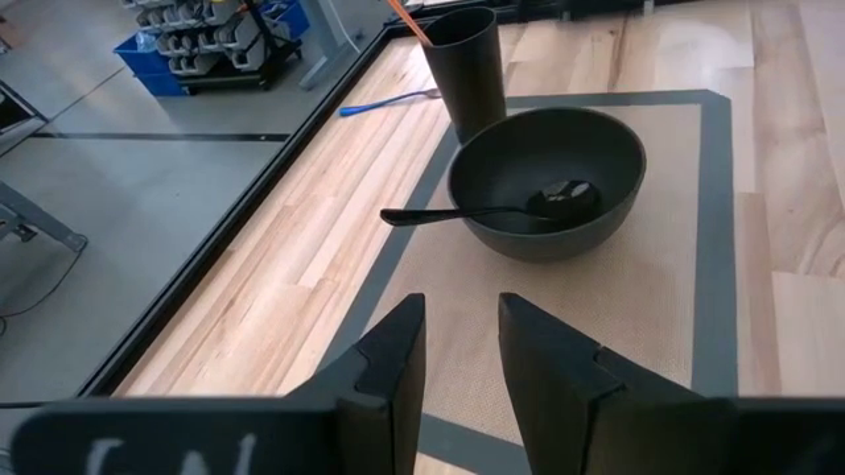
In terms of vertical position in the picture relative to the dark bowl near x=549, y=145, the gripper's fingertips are further down.
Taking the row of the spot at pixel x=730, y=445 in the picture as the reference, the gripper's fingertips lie above it.
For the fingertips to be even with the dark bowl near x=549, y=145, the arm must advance 12 inches.
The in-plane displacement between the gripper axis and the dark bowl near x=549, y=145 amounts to 4 inches right and 0 inches up.
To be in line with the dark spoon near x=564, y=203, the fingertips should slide 4 inches right.
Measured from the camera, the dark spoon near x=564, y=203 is 14 inches away.
